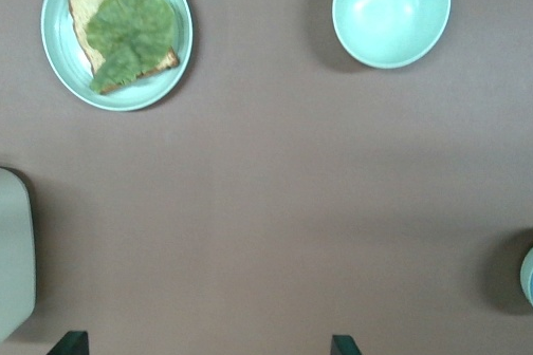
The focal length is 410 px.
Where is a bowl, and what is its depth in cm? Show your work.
Position in the image: (391, 6)
Opposite edges: (332, 6), (449, 6)
Apparent size = 449 - 332 = 117 px
Physical size ≈ 13.4 cm
Distance = focal length * physical size / apparent size = 410 * 13.4 / 117 = 47.0 cm
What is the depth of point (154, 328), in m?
0.650
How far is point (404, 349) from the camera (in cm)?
63.0
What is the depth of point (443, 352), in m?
0.627
